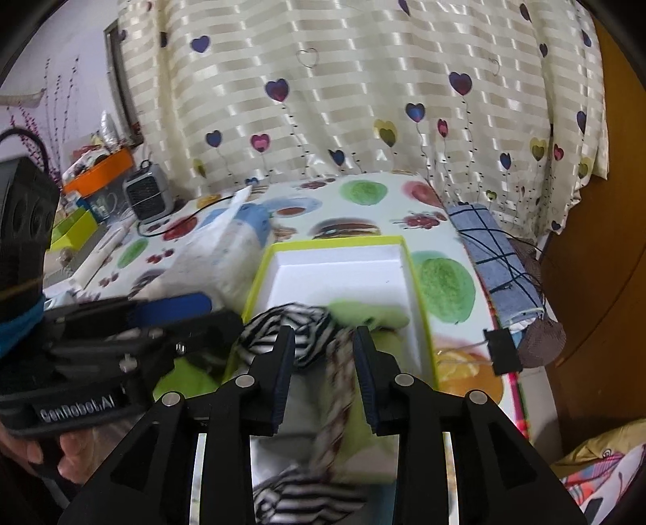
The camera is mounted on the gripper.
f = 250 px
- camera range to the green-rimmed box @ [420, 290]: 201 mm
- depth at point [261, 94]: 490 mm
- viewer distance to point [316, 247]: 280 mm
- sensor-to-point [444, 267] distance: 260 mm
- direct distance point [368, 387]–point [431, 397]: 25 mm
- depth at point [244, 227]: 260 mm
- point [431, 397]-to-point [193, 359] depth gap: 90 mm
